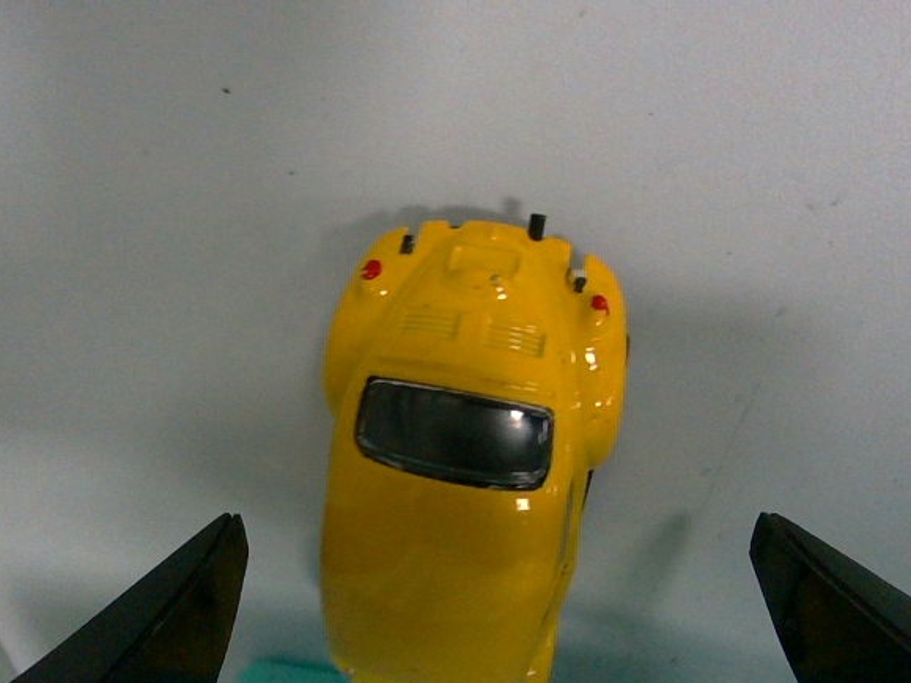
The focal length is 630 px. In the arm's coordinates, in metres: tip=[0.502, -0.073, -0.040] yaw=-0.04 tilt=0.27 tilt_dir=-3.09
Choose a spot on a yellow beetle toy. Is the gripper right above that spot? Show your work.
Yellow beetle toy: at (466, 474)
Going straight down, the gripper lands at: (487, 519)
Gap right in the picture ~ -0.001 m
Gap up in the picture ~ 0.023 m
Picture right, in the arm's axes = (cos(yaw), sin(yaw)) = (cos(-0.04), sin(-0.04)) = (0.999, -0.040)
Picture up, in the arm's axes = (-sin(yaw), cos(yaw)) = (0.040, 0.999)
Move = gap right * picture right + gap up * picture up = -0.001 * (0.999, -0.040) + 0.023 * (0.040, 0.999) = (0.000, 0.023) m
Target = tip + move = (0.502, -0.073) + (0.000, 0.023) = (0.502, -0.050) m
Distance to move = sqrt(0.000**2 + 0.023**2) = 0.023 m
Lined up (within 0.02 m)? 0.023 >= 0.02, so no
